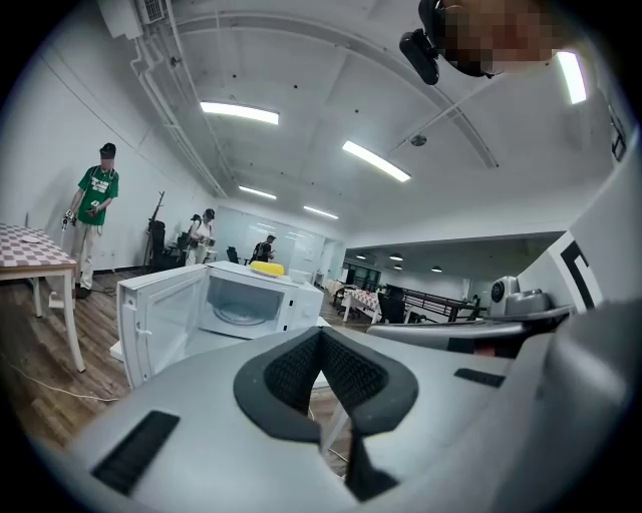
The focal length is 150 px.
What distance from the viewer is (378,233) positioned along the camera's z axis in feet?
14.724

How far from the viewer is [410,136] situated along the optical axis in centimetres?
148.6

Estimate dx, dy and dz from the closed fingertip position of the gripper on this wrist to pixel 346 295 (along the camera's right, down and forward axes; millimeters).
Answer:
(632, 958, 3507)

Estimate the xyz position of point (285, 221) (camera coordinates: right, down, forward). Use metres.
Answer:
(-1.350, -1.240, 5.680)

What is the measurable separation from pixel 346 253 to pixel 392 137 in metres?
4.367

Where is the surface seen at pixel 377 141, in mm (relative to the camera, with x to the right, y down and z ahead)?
(1134, -2235, 2501)

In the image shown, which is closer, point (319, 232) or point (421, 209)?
point (421, 209)

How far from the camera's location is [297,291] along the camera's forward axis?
0.542 m

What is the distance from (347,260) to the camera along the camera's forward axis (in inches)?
234.99

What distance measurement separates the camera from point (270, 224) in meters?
5.503

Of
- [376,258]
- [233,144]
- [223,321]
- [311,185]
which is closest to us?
[223,321]

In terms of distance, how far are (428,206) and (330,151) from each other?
261.3cm

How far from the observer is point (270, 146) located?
132.40 inches

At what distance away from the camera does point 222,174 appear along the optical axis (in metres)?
4.267

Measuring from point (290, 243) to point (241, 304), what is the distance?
5.052 m

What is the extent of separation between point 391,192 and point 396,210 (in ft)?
2.084

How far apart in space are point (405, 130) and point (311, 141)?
6.533 feet

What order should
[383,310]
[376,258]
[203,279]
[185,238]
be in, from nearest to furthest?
[203,279], [383,310], [185,238], [376,258]

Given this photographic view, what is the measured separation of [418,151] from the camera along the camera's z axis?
2.338 metres

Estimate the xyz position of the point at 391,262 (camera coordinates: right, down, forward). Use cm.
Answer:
(293.9, 33.1, 591.5)

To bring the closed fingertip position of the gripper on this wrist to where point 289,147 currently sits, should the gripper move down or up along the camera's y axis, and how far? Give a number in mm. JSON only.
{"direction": "up", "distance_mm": 2727}

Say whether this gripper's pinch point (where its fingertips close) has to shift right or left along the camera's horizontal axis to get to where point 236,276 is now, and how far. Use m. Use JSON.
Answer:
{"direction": "left", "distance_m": 0.298}

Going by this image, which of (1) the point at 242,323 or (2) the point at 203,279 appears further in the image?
(1) the point at 242,323

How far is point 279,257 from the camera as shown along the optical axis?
5.490m

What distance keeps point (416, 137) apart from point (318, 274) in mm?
5171

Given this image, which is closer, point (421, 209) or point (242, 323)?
point (242, 323)

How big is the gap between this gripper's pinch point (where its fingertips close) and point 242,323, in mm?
584
